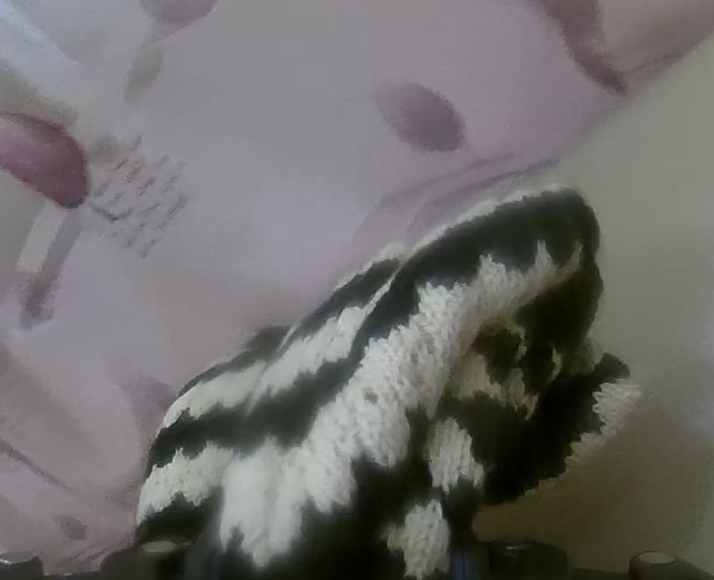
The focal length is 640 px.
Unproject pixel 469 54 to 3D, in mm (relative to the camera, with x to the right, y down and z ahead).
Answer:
(84, -177, 461)

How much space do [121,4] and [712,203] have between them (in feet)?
1.524

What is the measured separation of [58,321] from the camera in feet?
2.473

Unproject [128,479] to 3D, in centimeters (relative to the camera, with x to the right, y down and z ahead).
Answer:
(-32.5, 26.4, 85.8)

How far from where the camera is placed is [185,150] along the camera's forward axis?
21.71 inches

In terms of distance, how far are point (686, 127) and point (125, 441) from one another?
2.525 ft

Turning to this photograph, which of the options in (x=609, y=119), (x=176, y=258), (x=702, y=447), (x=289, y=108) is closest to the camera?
(x=702, y=447)

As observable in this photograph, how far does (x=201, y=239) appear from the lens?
1.931 feet

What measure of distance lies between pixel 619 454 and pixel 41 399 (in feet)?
2.593

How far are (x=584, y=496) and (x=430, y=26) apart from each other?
374 millimetres

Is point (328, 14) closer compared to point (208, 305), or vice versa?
point (328, 14)

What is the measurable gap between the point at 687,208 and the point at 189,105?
0.406 meters

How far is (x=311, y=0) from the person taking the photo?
0.462 m

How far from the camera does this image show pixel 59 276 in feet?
2.336

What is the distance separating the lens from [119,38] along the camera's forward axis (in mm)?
503

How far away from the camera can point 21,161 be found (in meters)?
0.534

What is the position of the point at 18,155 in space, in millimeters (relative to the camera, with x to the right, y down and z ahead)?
(-305, -130, 532)

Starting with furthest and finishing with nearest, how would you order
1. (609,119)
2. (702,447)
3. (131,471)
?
(131,471) > (609,119) > (702,447)

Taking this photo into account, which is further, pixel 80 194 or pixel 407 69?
pixel 80 194

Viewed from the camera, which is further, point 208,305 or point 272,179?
point 208,305

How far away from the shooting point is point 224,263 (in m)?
0.604

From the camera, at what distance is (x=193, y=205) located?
57.2 cm

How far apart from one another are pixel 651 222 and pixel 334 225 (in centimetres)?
31.9
